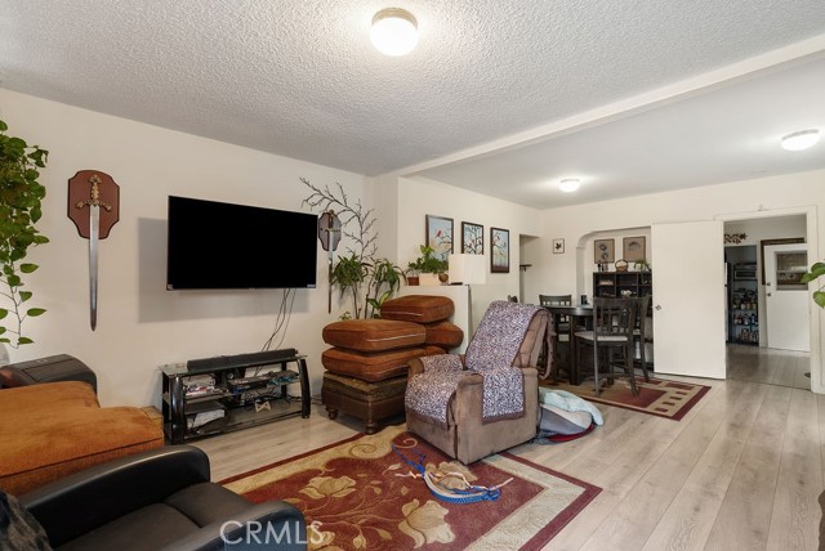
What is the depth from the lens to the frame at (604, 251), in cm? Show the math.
Opposite edges: (604, 238), (604, 264)
True size across the view ≈ 41.1 cm
Size in pixels = 264 - 238 = 26 px
Focal length ≈ 370 px
Distance from the camera = focal length · true size / size in pixels = 370 · 41.1 / 26 = 584.9 cm
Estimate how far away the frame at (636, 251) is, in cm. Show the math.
Opposite edges: (634, 236), (634, 262)
True size across the view ≈ 40.3 cm
Size in pixels = 262 - 236 = 26 px
Distance from the camera = focal length · true size / size in pixels = 370 · 40.3 / 26 = 573.5 cm
